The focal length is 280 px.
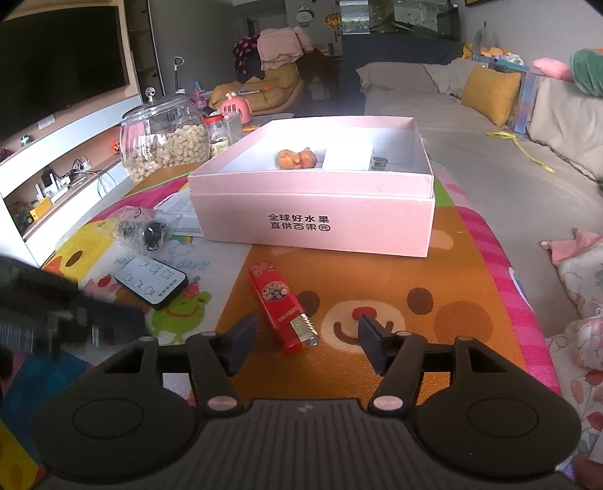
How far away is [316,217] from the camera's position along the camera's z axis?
8.38 inches

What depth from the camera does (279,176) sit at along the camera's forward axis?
203 mm

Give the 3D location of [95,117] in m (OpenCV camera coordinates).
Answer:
(-1.787, -1.174, 1.667)

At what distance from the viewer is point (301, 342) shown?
0.154 meters

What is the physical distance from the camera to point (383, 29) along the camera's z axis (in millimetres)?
1657

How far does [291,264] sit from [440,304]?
4.60 inches

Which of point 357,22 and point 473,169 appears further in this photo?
point 357,22

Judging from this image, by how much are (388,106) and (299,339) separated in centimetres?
137.3

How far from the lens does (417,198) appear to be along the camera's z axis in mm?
179

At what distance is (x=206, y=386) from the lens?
0.206 ft

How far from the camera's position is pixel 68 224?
150.4cm

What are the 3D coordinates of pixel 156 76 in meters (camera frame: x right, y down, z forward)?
(-1.652, -1.985, 2.325)

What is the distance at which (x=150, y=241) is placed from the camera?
0.246 meters

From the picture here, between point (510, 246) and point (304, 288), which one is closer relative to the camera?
point (304, 288)

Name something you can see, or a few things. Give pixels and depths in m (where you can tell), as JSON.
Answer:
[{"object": "red lighter", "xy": [281, 307], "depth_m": 0.175}, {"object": "open pink box", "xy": [313, 222], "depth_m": 0.216}, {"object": "white remote control", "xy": [151, 281], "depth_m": 0.222}, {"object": "crumpled clear bag", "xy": [141, 226]}, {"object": "play mat", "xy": [471, 264], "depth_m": 0.192}]

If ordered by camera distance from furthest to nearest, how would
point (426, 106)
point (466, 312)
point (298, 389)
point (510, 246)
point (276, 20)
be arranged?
point (276, 20), point (426, 106), point (510, 246), point (466, 312), point (298, 389)

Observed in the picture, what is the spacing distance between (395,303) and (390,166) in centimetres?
22.9

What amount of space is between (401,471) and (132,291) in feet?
0.823
